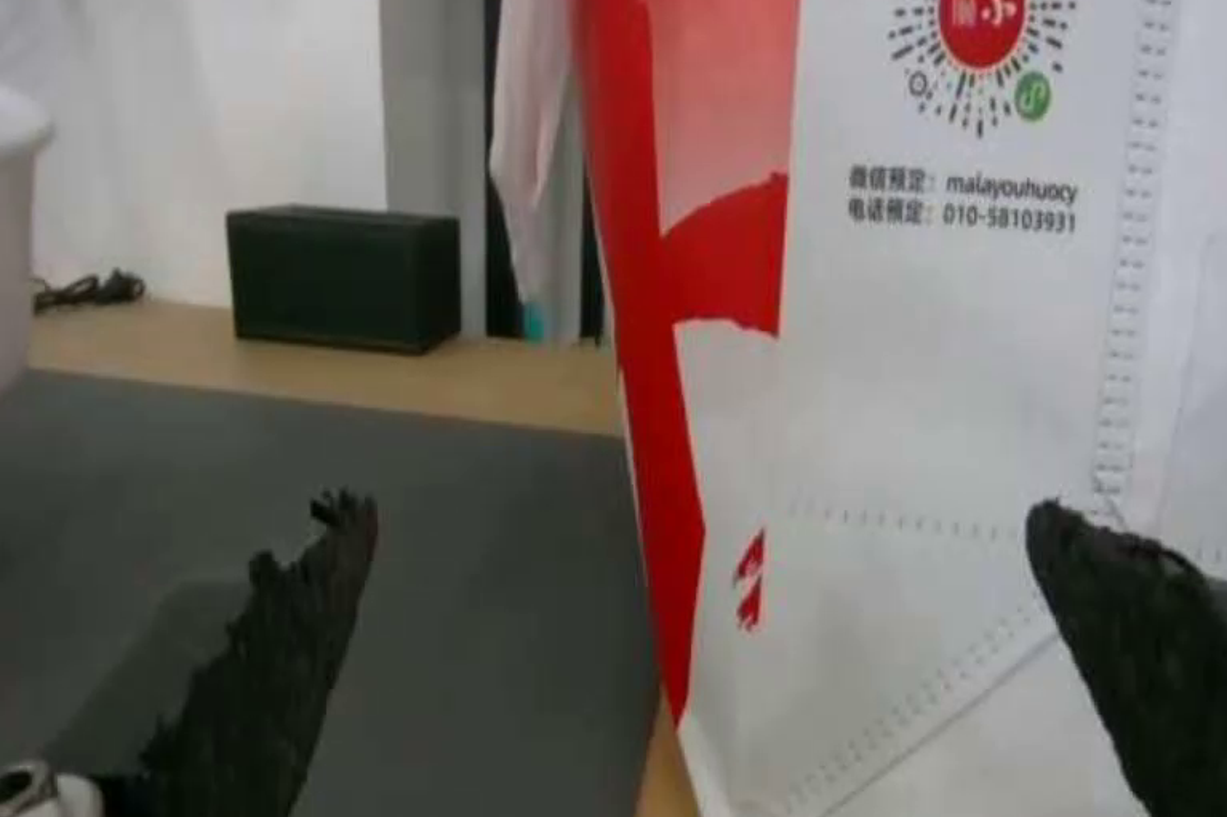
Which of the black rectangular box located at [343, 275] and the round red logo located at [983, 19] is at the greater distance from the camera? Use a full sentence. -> Between the round red logo located at [983, 19] and the black rectangular box located at [343, 275], the one that lies farther from the camera is the black rectangular box.
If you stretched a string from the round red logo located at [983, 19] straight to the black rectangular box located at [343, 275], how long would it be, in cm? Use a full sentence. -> Going straight from the round red logo located at [983, 19] to the black rectangular box located at [343, 275] covers 69.6 cm.
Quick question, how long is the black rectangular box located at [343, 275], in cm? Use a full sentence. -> The maximum extent of the black rectangular box located at [343, 275] is roughly 22.9 cm.
